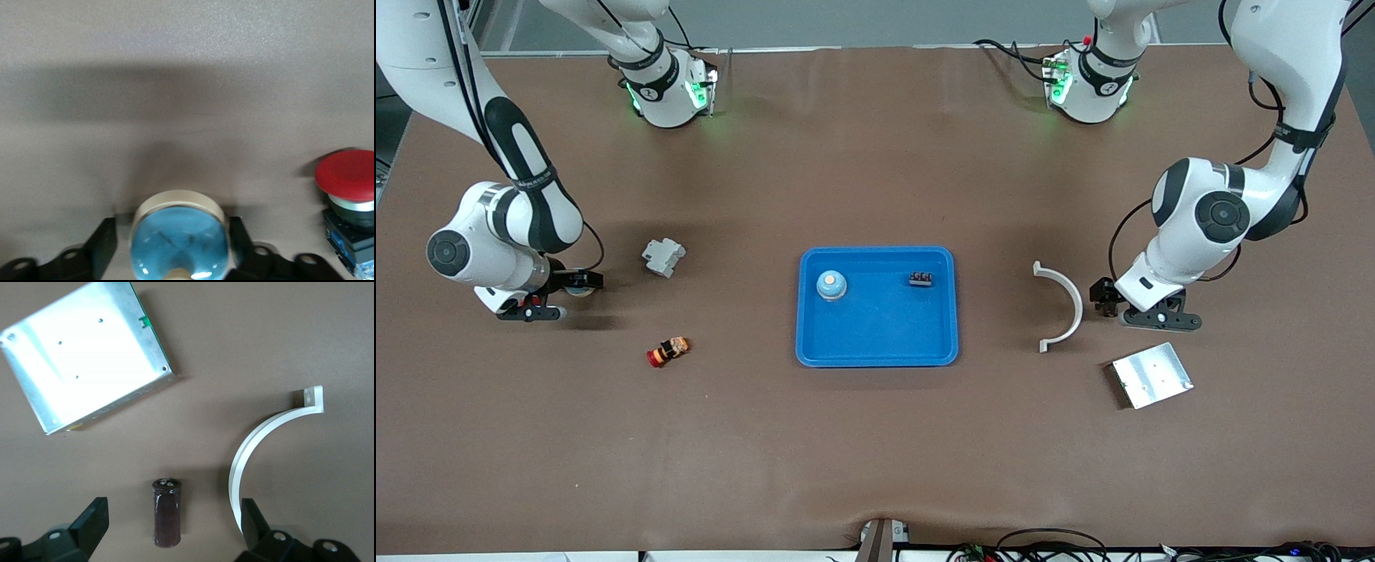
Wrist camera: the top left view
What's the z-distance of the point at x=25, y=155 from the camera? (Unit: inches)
5.3 in
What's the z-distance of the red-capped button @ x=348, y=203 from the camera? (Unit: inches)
4.6 in
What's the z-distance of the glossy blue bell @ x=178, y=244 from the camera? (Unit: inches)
4.7 in
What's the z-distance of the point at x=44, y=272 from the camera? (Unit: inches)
4.1 in
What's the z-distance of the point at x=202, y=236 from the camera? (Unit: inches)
4.8 in
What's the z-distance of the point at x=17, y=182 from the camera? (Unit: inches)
5.5 in
